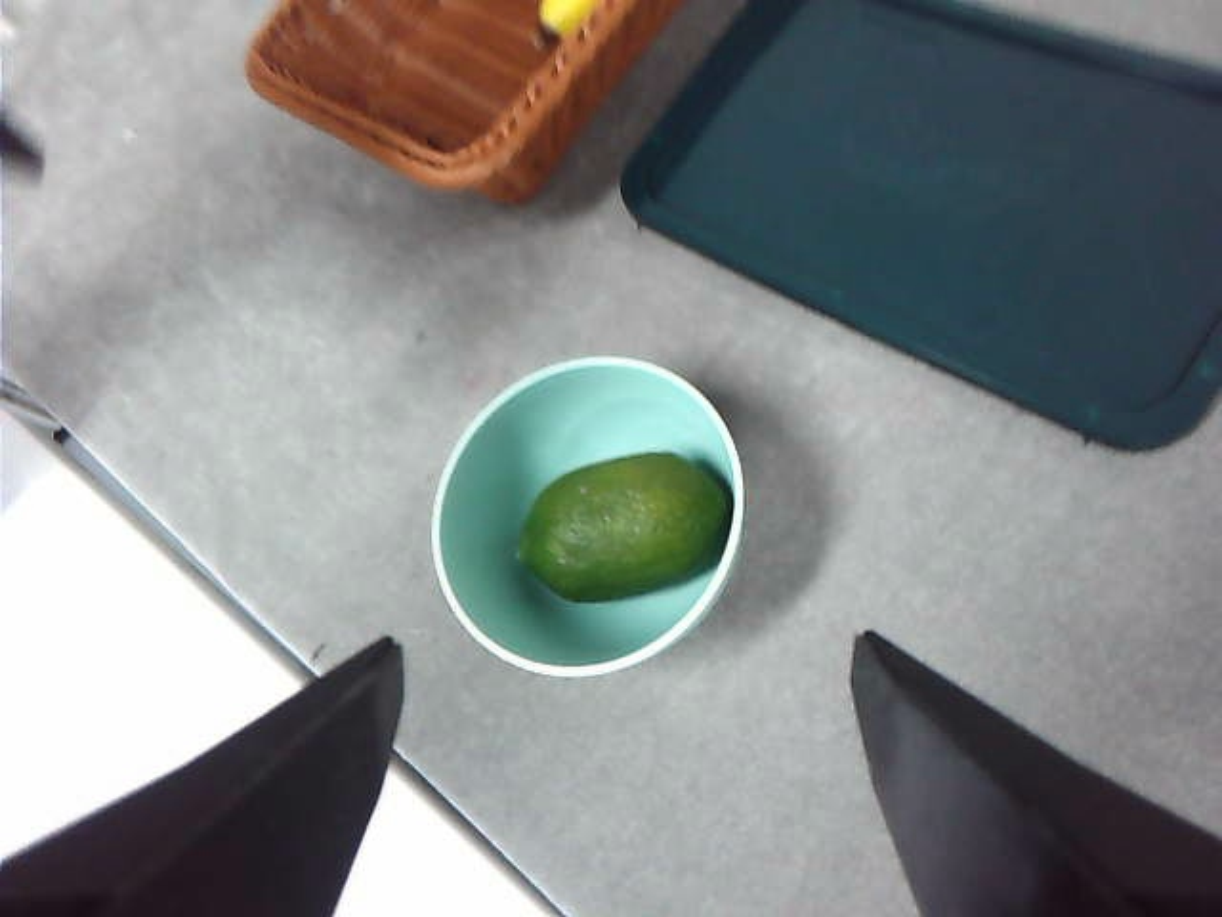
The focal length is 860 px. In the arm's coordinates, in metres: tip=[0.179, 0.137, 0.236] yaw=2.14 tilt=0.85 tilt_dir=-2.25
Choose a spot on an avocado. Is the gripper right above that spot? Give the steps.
Avocado: at (625, 526)
Going straight down, the gripper lands at: (829, 776)
Offset right in the picture ≈ -0.058 m
Offset up in the picture ≈ 0.081 m
Picture right, in the arm's axes = (cos(yaw), sin(yaw)) = (cos(2.14), sin(2.14)) = (-0.539, 0.842)
Picture up, in the arm's axes = (-sin(yaw), cos(yaw)) = (-0.842, -0.539)
Move = offset right × picture right + offset up × picture up = -0.058 × (-0.539, 0.842) + 0.081 × (-0.842, -0.539) = (-0.037, -0.092) m
New position = tip + move = (0.179, 0.137) + (-0.037, -0.092) = (0.142, 0.045) m
Distance to move = √((-0.037)² + (-0.092)²) = 0.099 m
Lined up (within 0.02 m)? 0.099 ≥ 0.02, so no
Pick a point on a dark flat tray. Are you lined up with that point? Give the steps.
Dark flat tray: at (957, 191)
Going straight down, the gripper lands at: (829, 776)
Offset right in the picture ≈ 0.075 m
Offset up in the picture ≈ 0.230 m
Picture right, in the arm's axes = (cos(yaw), sin(yaw)) = (cos(2.14), sin(2.14)) = (-0.539, 0.842)
Picture up, in the arm's axes = (-sin(yaw), cos(yaw)) = (-0.842, -0.539)
Move = offset right × picture right + offset up × picture up = 0.075 × (-0.539, 0.842) + 0.230 × (-0.842, -0.539) = (-0.234, -0.061) m
New position = tip + move = (0.179, 0.137) + (-0.234, -0.061) = (-0.055, 0.076) m
Distance to move = √((-0.234)² + (-0.061)²) = 0.242 m
Lined up (within 0.02 m)? 0.242 ≥ 0.02, so no
